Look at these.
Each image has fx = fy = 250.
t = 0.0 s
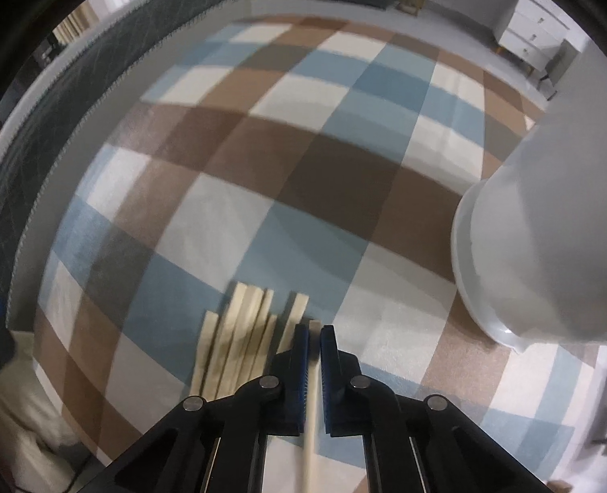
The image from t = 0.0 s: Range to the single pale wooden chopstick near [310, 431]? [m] approx. 0.109 m
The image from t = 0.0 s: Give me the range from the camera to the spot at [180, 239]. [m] approx. 0.147 m
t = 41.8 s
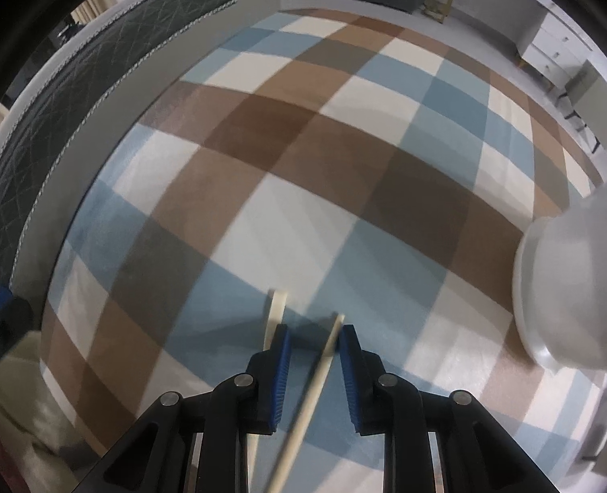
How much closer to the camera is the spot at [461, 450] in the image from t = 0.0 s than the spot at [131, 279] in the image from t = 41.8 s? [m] 0.095 m
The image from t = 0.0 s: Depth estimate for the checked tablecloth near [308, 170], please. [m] approx. 0.155 m
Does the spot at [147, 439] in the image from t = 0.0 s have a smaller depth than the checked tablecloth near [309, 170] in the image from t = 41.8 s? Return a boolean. true
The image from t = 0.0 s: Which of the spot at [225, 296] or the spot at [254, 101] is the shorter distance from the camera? the spot at [225, 296]
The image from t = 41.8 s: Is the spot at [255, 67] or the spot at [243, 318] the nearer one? the spot at [243, 318]
